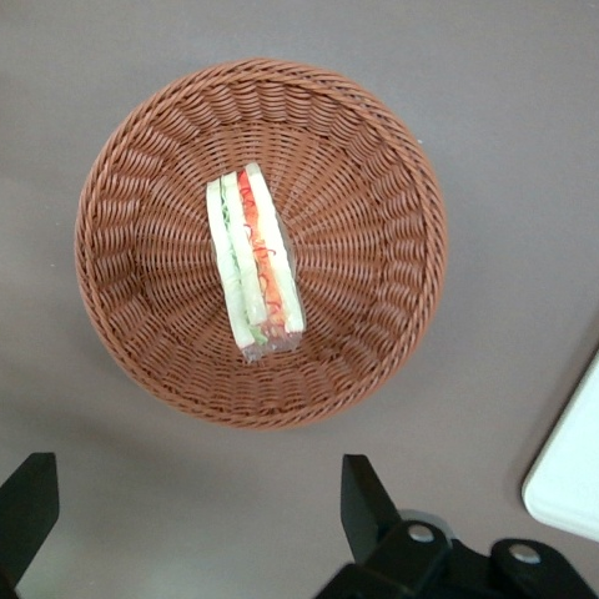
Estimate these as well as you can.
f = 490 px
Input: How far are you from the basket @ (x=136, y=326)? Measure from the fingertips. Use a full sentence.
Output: The gap between the jaw tips and the basket @ (x=136, y=326) is about 27.8cm.
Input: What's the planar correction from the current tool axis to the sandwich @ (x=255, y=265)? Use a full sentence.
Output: The sideways and vertical offset from the gripper's axis to the sandwich @ (x=255, y=265) is 2.4cm right and 5.1cm up.
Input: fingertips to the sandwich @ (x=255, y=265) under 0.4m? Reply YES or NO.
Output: YES
